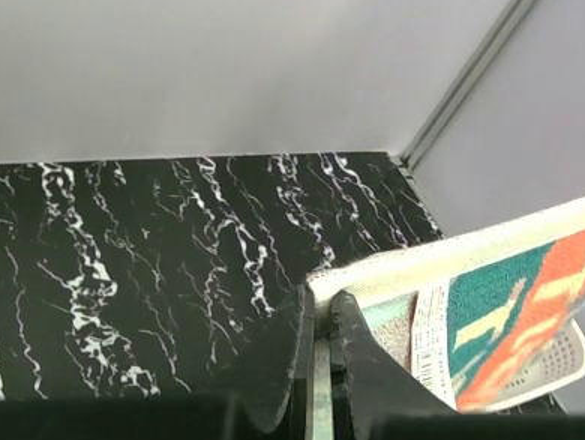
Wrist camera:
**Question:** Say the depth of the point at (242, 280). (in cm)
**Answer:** 77.7 centimeters

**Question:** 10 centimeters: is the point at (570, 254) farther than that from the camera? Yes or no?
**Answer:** yes

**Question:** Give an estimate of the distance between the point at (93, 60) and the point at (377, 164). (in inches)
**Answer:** 21.4 inches

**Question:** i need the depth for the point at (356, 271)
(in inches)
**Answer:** 6.0 inches

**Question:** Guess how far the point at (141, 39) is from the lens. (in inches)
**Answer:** 27.3 inches

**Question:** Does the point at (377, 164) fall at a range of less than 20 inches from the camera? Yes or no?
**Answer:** no

